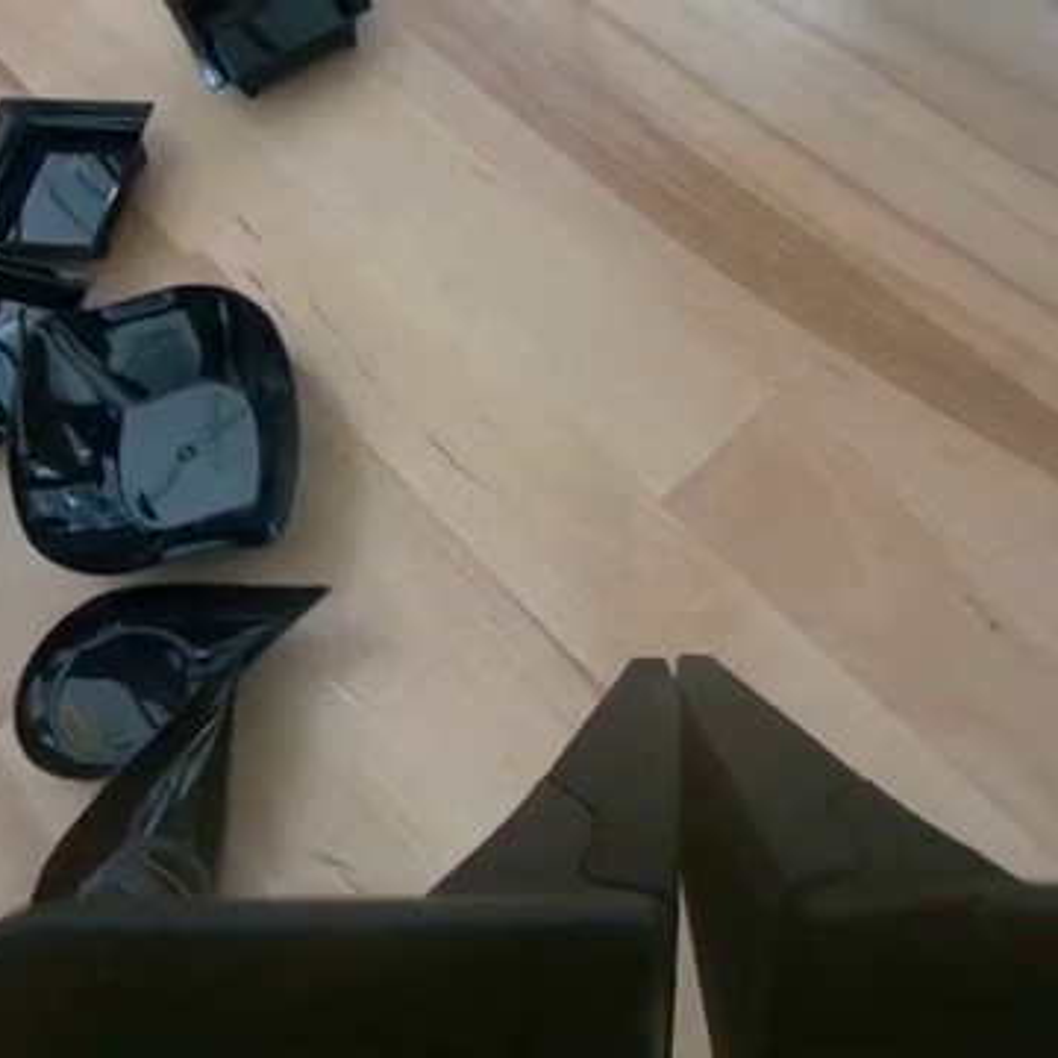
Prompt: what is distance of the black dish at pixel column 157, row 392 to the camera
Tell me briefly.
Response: Maybe 27.3 centimeters.

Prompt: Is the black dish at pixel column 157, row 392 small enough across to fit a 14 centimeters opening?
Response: yes

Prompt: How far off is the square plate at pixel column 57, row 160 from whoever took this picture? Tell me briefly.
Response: Close to 32.9 centimeters.

